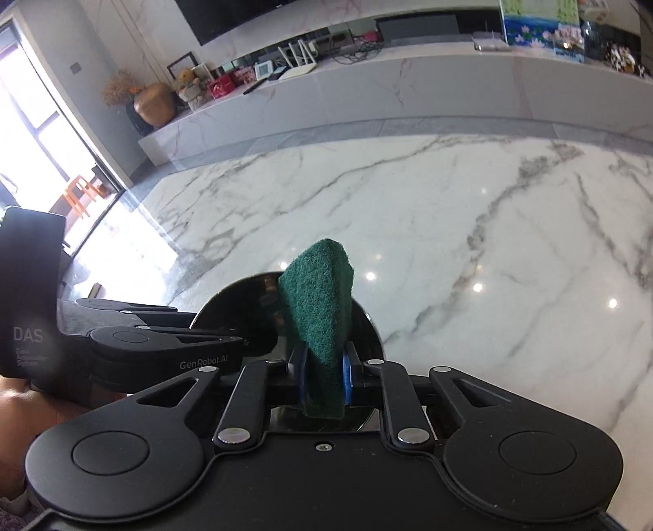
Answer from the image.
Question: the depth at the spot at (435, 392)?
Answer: Approx. 82 mm.

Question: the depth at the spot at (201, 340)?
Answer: Approx. 152 mm.

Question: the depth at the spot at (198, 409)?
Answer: Approx. 67 mm.

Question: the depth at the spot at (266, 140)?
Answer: Approx. 1636 mm.

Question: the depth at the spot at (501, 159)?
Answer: Approx. 333 mm.

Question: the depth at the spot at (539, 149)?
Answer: Approx. 320 mm.

